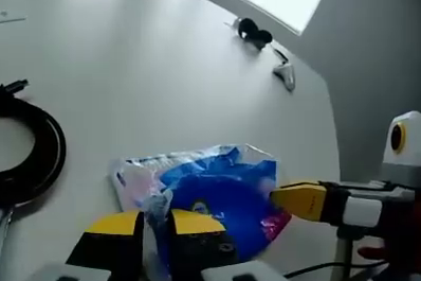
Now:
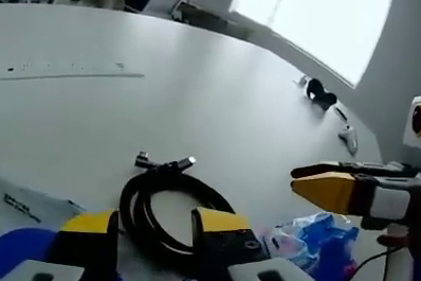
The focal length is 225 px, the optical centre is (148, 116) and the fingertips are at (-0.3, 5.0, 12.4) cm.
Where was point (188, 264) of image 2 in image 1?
out of view
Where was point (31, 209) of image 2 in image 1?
out of view
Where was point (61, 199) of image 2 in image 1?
out of view
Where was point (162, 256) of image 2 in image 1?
out of view
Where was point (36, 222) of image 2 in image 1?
out of view
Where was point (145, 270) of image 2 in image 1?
out of view
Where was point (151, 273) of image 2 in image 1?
out of view
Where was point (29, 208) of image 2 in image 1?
out of view
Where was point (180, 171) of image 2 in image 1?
[10, 95]
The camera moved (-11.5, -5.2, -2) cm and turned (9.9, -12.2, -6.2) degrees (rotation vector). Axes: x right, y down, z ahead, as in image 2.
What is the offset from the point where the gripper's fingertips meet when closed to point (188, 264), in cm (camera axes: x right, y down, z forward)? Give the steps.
Same point in image 1: out of view, so can't triangulate
Estimated depth ≈ 13.6 cm
Right of the camera ≈ 2.9 cm
Down from the camera ≈ 10.7 cm
From the fingertips = (right, down, depth) − fingertips = (2.9, 10.7, 13.6) − (-0.3, 5.0, 12.4) = (3.2, 5.7, 1.2) cm
Would closing now pinch that exact spot? no
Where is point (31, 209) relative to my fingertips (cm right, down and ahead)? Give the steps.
Same point in image 1: out of view, so can't triangulate
Estimated depth ≈ 13.6 cm
Right of the camera ≈ -8.5 cm
Down from the camera ≈ 6.7 cm
From the fingertips = (right, down, depth) − fingertips = (-8.5, 6.7, 13.6) − (-0.3, 5.0, 12.4) = (-8.2, 1.7, 1.2) cm
Would closing now pinch that exact spot? no
